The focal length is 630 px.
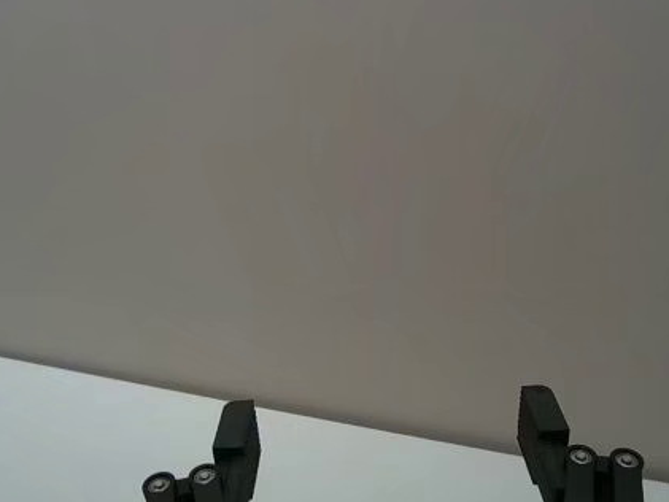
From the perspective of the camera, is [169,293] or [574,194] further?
[169,293]

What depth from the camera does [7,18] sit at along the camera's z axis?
17.96 inches

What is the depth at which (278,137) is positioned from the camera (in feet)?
1.377

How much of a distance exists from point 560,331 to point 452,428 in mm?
120

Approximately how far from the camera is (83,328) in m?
0.568

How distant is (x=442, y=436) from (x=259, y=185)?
0.771 feet

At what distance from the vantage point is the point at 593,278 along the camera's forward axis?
382mm

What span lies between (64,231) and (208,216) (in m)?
0.142

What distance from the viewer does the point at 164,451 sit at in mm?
461

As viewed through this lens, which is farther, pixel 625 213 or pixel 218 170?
pixel 218 170

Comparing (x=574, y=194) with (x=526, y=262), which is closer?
(x=574, y=194)

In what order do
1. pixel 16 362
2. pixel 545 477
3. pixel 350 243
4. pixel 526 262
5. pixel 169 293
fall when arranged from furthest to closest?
pixel 16 362 → pixel 169 293 → pixel 350 243 → pixel 526 262 → pixel 545 477

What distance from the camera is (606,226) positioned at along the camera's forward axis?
0.365 m

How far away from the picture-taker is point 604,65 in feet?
1.074

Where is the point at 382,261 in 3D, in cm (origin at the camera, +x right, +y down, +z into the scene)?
(3.3, 0.7, 43.3)

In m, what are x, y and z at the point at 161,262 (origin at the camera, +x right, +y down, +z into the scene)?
(-0.136, 0.009, 0.502)

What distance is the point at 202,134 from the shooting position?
1.443 feet

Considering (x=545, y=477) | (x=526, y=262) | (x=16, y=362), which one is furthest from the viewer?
(x=16, y=362)

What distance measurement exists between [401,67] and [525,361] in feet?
0.704

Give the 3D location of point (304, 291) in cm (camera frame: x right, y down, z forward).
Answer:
(-2.2, 3.0, 46.6)

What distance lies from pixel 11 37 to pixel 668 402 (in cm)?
52.4

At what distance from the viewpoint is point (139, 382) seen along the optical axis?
1.890 feet

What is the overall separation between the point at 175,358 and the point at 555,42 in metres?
0.390
